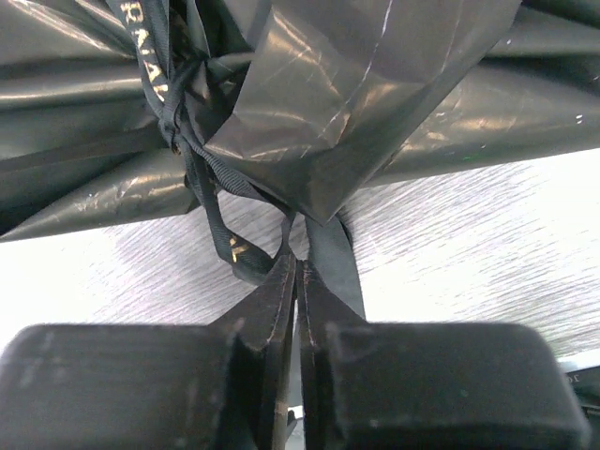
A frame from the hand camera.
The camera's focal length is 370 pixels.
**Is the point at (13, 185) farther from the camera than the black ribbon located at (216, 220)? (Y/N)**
Y.

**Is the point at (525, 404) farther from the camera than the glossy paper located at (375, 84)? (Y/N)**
N.

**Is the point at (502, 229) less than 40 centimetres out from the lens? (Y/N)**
Y.

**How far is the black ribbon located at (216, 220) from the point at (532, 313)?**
Approx. 166 millimetres.

